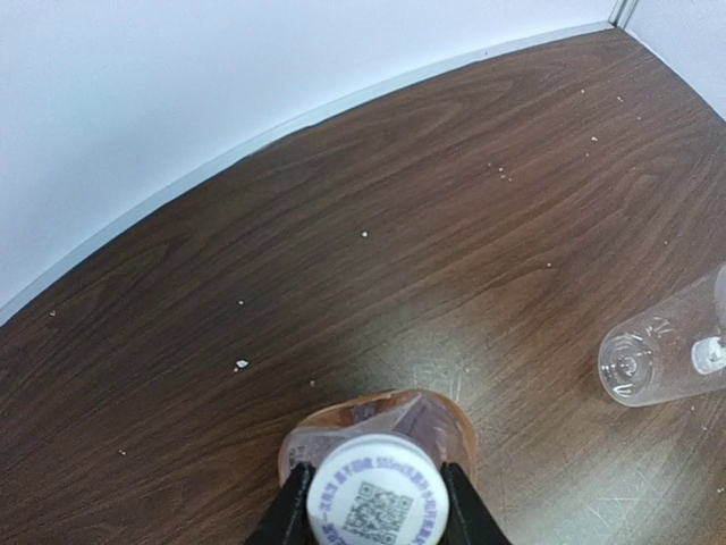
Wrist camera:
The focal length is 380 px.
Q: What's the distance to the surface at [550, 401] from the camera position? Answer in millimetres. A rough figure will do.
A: 253 mm.
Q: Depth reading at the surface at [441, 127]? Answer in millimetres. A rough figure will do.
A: 351 mm.
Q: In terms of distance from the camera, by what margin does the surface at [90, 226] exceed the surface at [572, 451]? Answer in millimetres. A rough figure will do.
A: 68 mm.
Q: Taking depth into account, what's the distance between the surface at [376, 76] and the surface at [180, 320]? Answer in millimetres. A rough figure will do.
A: 314 mm.
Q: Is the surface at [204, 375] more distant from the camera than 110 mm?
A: Yep.
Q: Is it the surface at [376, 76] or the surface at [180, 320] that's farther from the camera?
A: The surface at [376, 76].
